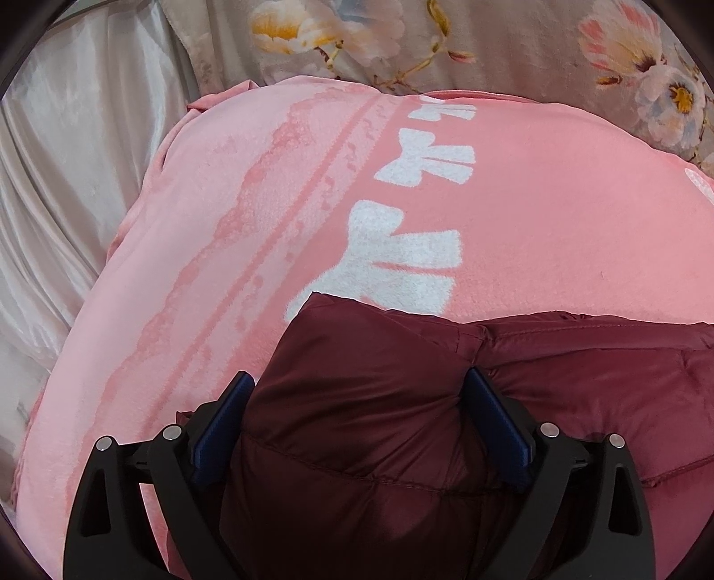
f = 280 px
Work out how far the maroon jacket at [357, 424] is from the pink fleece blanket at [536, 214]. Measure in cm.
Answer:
About 20.0 cm.
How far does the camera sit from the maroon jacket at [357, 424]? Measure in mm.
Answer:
About 93 mm.
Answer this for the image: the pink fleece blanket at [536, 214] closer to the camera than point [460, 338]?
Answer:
No.
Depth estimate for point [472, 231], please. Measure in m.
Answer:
About 0.178 m.
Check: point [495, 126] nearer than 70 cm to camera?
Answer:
Yes.
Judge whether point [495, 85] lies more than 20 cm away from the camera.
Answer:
Yes.
